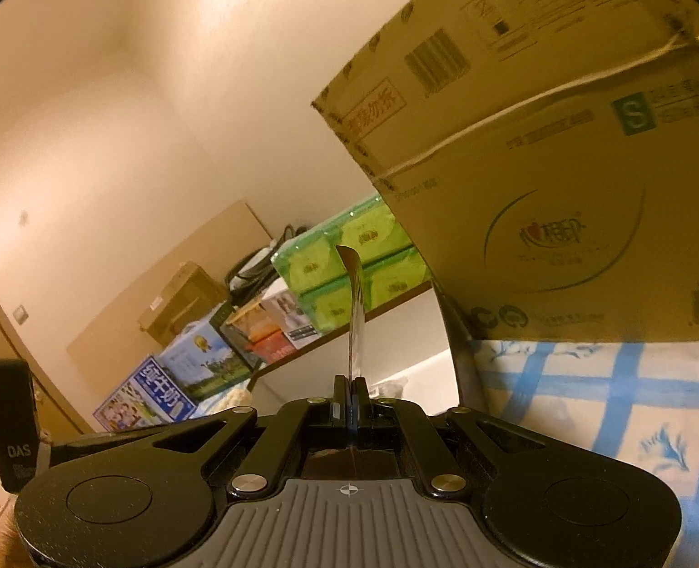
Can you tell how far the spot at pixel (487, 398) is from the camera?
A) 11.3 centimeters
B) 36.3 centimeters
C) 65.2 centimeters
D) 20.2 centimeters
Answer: B)
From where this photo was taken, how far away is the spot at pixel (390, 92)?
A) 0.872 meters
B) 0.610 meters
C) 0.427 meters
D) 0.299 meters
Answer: D)
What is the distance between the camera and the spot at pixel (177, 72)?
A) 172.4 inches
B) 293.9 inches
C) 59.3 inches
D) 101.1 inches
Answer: C)
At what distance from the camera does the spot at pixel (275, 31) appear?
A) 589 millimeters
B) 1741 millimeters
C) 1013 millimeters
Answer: C)
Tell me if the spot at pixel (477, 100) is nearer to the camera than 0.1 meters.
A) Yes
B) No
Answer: B)
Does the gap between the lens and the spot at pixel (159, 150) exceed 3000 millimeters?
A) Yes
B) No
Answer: B)
